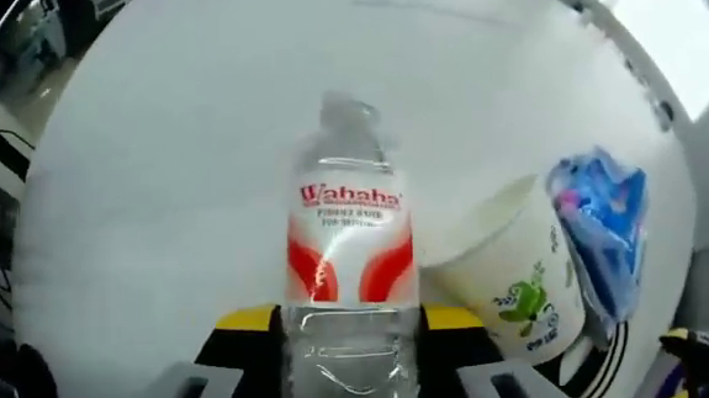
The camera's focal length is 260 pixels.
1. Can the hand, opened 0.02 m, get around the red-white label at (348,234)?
no
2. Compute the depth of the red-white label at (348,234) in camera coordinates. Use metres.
0.091 m
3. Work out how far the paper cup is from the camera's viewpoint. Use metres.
0.084 m
